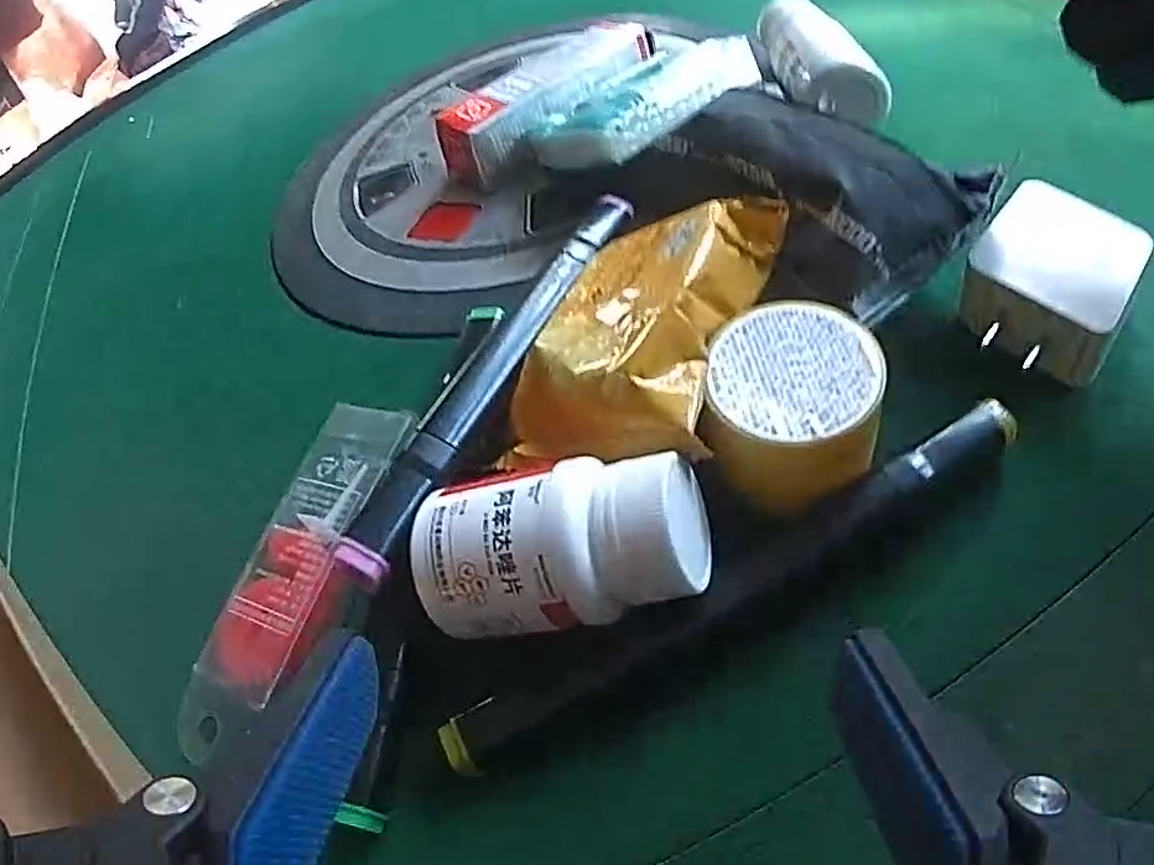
If the yellow pouch slid steadily leftward across the picture while the charger stayed put, would their side-to-side gap shrink at first? -> no
Someone behind the camera is looking at the pill bottle at column 559, row 547. Which way should they turn their head to see the charger, right or left? -> right
If y coordinates were measured upward from the bottom edge of the photo, which of the charger or the pill bottle at column 559, row 547 would have the larger y? -> the charger
